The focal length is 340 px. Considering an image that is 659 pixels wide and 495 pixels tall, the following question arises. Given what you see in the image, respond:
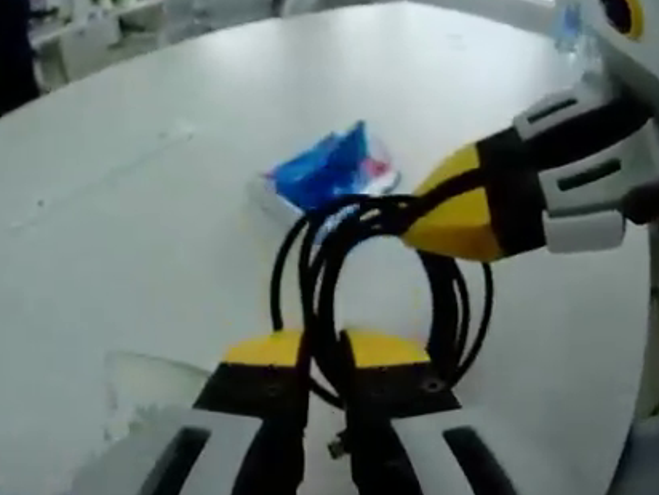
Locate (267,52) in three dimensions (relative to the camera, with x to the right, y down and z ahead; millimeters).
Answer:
(-145, -448, 685)

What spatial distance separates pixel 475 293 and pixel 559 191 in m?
0.162

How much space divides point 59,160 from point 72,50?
2613 millimetres

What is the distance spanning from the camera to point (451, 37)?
864mm

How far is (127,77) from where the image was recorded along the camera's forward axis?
613mm

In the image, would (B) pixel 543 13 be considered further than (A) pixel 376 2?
No

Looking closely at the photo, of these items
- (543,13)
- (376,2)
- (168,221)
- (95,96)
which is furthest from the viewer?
(376,2)

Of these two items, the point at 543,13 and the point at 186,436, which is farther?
the point at 543,13

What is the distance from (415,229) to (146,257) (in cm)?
23.4

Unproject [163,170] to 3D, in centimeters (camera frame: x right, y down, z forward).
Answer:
(-19.4, -8.4, 35.6)

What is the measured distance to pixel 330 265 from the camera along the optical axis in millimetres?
151

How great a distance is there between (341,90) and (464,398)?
48.2 cm

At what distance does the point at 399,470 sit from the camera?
0.055 meters

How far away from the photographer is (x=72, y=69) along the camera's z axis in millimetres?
1901

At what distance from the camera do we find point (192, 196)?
12.83 inches

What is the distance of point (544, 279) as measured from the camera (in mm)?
253

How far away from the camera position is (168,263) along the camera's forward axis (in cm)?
26.6

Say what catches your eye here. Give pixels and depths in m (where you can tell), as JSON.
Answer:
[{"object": "white table", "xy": [119, 244], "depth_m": 0.277}, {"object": "blue packet", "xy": [327, 165], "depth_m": 0.312}, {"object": "coiled black cable", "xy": [296, 268]}]
